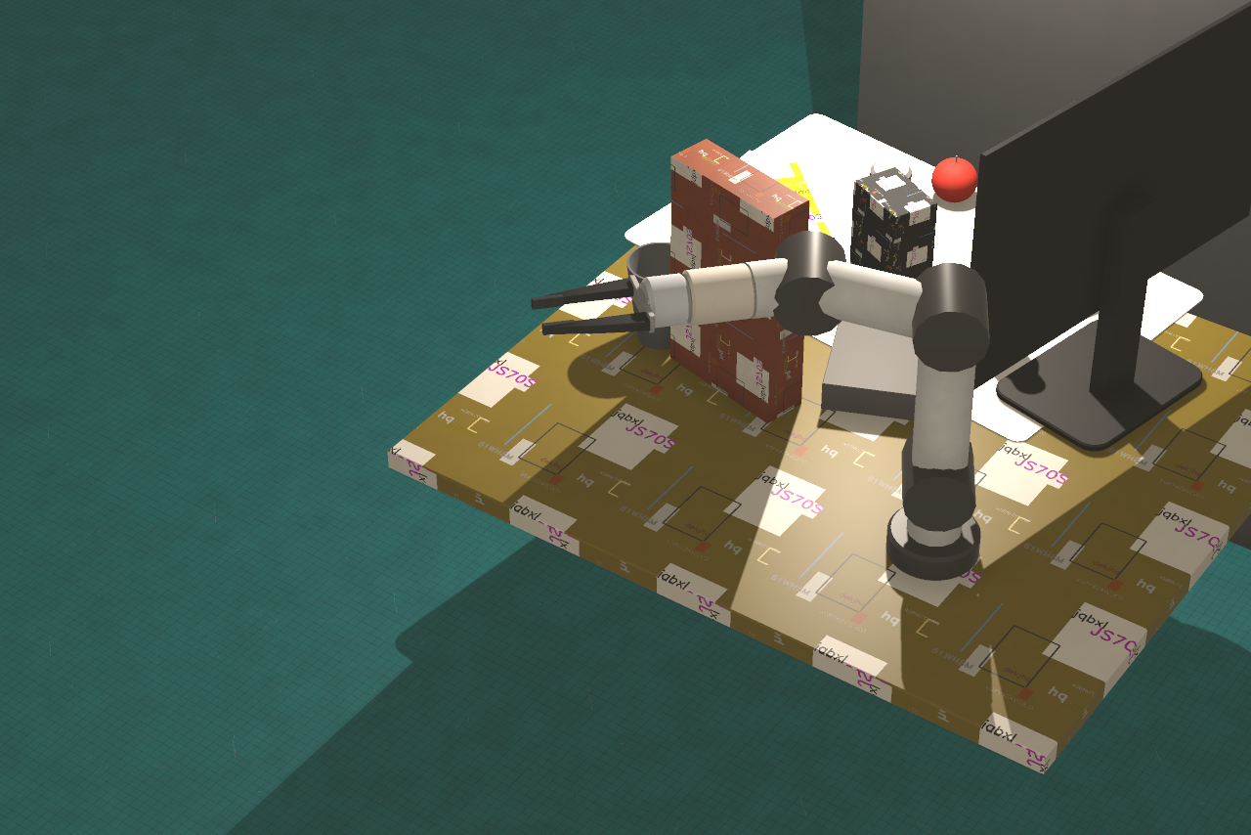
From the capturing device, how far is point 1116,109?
300.5 centimetres

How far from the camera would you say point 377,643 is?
3846mm

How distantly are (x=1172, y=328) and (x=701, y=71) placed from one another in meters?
1.825

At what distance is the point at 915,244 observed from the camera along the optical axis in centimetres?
335.2

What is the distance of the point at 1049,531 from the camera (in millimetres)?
3087

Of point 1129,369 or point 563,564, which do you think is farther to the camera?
point 563,564

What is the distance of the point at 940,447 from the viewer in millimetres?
2925

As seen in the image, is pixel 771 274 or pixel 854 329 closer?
pixel 771 274

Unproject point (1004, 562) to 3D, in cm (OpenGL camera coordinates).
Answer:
(43.0, -16.5, -304.6)

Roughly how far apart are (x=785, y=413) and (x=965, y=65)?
31.59 inches

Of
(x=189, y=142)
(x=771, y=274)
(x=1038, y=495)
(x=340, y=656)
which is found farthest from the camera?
(x=189, y=142)

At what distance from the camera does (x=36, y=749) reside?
3690mm

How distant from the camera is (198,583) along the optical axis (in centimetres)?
395.0

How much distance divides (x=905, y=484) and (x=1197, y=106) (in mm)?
587

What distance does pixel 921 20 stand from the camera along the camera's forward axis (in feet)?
12.539

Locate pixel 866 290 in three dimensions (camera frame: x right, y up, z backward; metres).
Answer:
(0.258, 0.136, -2.878)

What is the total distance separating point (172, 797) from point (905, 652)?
1.172 meters
